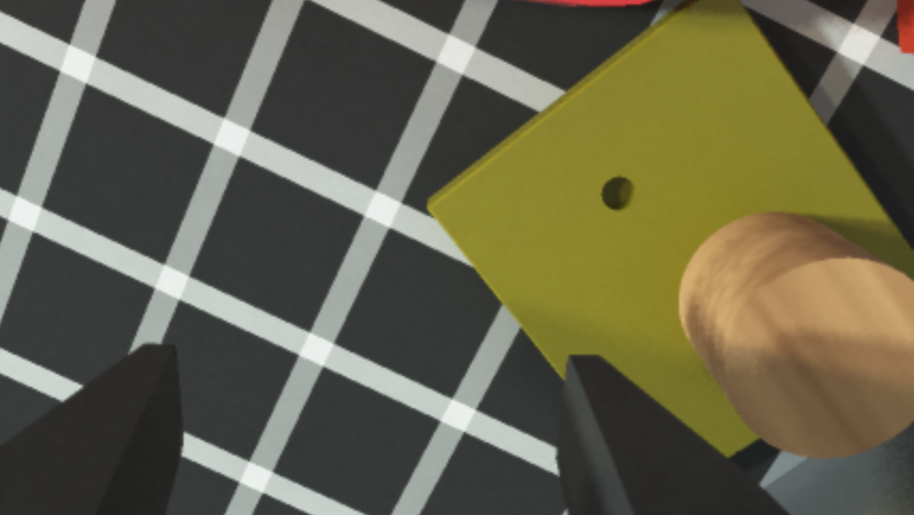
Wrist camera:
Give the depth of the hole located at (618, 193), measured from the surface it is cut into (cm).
0.5
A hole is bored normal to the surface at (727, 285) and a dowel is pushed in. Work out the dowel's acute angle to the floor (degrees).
0
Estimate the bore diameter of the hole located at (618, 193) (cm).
0.6
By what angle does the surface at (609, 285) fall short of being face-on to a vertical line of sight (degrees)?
0
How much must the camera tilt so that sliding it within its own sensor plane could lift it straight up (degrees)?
76
